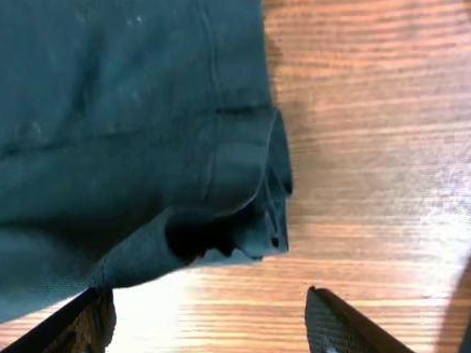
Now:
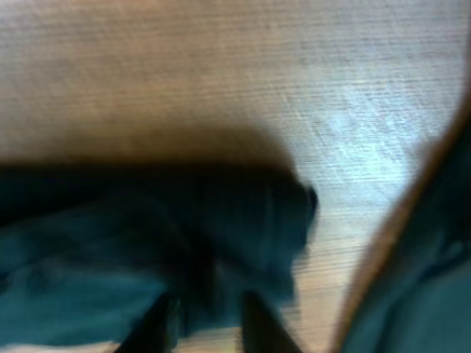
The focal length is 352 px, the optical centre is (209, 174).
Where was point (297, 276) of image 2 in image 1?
hidden
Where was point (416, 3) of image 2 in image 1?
[439, 79]
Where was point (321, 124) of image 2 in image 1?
[372, 177]
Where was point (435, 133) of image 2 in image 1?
out of view
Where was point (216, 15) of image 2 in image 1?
[280, 96]
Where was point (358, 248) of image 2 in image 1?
[433, 310]
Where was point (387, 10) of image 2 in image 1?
[414, 85]
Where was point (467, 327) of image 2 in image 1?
out of view
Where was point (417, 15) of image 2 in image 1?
[443, 87]
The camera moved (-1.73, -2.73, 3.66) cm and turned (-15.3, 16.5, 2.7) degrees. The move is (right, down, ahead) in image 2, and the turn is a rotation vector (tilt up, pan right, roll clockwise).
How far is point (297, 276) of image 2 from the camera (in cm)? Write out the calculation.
Same point in image 1: hidden, so can't triangulate
Depth by eye ≈ 19.4 cm
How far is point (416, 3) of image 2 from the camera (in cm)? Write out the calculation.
Same point in image 1: (439, 79)
Lens distortion: small
Without the rotation = (439, 79) rotated by (15.3, -16.5, -2.7) degrees = (324, -20)
Shift in x = 324 - 416 = -92 px
Pixels from centre = 324 - 209 = 115 px
Depth = (focal length · move right - pixels from centre · move ahead) / shift = (352 · (-1.73) - 115 · 3.66) / (-92) = (-608.96 - 420.9) / (-92) = -1029.86 / (-92) = 11.2 cm
